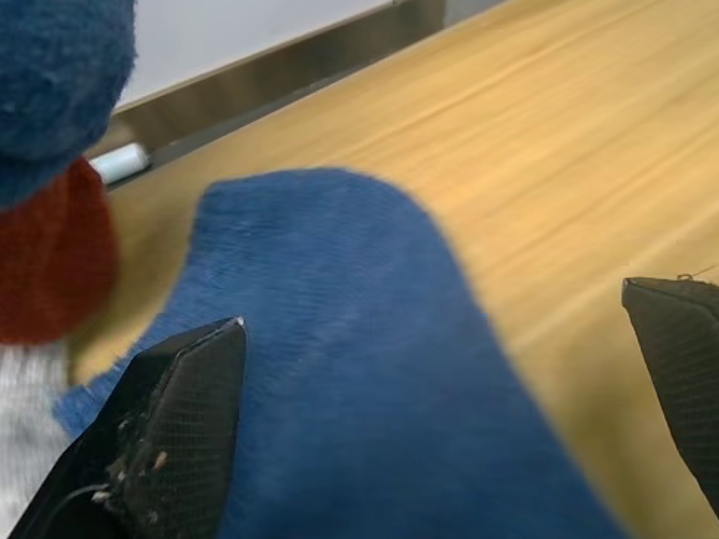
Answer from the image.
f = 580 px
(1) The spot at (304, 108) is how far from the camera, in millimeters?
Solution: approximately 223 mm
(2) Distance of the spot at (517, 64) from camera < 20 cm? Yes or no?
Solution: no
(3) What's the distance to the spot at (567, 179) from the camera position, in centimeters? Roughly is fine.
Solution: approximately 20 cm
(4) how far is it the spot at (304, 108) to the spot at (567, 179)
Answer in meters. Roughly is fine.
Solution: approximately 0.10 m
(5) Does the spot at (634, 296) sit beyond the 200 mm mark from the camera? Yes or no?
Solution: no
